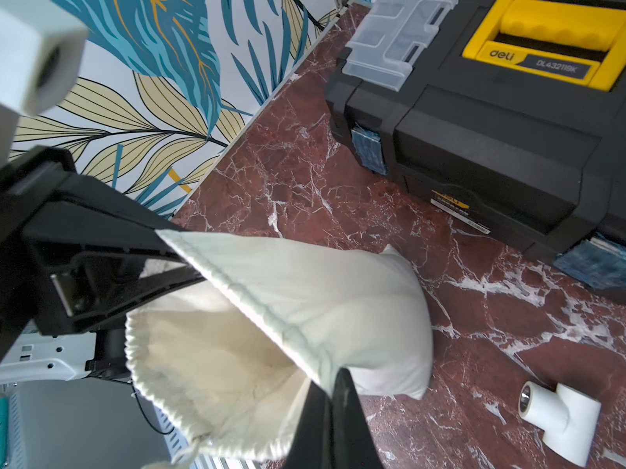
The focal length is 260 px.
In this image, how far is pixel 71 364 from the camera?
0.37 meters

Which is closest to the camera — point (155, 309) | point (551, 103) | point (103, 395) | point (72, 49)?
point (72, 49)

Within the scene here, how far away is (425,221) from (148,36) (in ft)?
1.85

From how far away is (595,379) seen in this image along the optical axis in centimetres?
27.5

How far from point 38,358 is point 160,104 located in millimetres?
443

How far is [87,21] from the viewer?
429mm

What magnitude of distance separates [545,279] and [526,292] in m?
0.03

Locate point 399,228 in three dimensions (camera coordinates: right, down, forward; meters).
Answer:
(0.138, -0.009, 0.411)

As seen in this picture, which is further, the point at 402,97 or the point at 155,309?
the point at 402,97

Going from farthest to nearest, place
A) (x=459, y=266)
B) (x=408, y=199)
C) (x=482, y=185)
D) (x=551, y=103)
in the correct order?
(x=408, y=199) > (x=459, y=266) > (x=482, y=185) > (x=551, y=103)

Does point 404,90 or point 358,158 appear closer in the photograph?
point 404,90

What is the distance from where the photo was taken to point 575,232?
20.5 centimetres

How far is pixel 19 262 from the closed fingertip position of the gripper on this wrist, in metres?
0.13

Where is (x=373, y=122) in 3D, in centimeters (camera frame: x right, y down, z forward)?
(7.1, -12.1, 30.1)

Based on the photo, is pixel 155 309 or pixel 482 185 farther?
pixel 482 185

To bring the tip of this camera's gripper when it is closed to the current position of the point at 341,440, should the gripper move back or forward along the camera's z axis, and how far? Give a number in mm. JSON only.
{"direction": "back", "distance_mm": 32}

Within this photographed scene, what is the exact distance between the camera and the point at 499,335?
0.32 metres

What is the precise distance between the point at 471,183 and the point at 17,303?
33.8 cm

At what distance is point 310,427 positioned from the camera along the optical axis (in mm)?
68

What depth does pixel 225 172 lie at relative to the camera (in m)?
0.61

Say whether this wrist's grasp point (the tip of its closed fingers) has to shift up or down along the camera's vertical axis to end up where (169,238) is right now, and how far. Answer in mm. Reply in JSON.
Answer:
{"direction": "up", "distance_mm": 47}

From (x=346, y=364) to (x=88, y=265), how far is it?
129 millimetres

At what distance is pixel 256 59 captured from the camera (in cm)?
61.7

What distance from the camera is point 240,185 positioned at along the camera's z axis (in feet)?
1.91

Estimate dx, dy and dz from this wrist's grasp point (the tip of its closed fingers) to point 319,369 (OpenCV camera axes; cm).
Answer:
(-0.5, -0.8, -0.7)

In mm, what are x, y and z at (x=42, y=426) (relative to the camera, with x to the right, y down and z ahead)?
(-597, 397, 633)

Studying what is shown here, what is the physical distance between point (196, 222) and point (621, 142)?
64.9 centimetres
